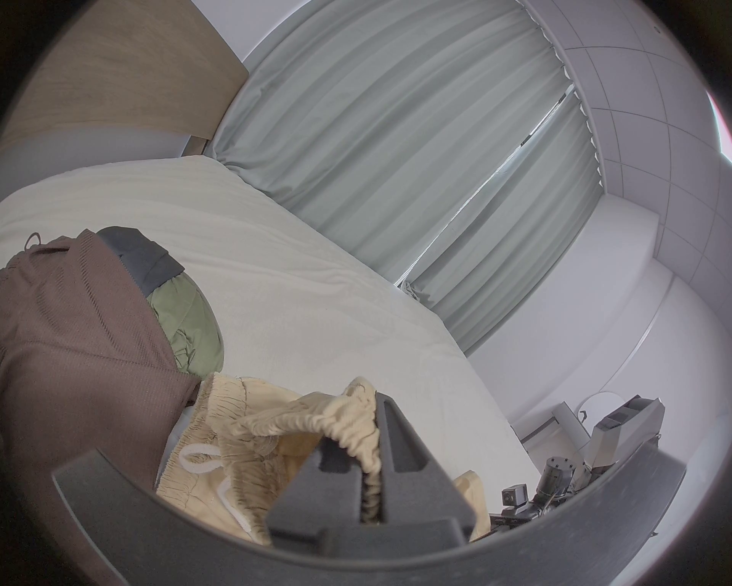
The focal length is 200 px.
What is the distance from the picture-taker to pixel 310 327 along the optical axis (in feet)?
1.335

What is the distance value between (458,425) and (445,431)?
0.327ft

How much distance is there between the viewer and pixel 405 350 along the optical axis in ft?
2.160

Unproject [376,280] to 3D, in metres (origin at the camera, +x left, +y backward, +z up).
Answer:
(-0.064, -1.140, 0.072)

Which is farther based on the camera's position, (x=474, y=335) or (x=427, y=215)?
(x=474, y=335)

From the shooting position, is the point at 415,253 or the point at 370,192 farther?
the point at 415,253

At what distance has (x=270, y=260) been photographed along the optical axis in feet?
1.603

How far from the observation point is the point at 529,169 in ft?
3.387

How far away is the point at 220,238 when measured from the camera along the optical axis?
15.46 inches

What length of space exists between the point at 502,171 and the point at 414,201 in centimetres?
71.5

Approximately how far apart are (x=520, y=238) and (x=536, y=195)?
0.384 m

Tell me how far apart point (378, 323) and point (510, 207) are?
4.429ft

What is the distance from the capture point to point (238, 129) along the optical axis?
2.291 ft

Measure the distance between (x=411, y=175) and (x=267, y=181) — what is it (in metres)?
0.792

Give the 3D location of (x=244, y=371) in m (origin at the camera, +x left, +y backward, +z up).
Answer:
(0.167, -0.234, -0.107)

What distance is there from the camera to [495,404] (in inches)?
35.52

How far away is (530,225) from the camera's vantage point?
1.318m

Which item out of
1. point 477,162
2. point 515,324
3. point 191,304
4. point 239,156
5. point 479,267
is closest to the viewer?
point 191,304

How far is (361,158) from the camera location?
925 mm

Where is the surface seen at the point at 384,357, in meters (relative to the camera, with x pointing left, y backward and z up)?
(-0.052, -0.527, -0.176)

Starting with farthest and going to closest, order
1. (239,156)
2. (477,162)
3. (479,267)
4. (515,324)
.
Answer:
(515,324) → (479,267) → (477,162) → (239,156)

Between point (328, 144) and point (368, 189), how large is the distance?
0.324 m

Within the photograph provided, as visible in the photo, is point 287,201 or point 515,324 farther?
point 515,324
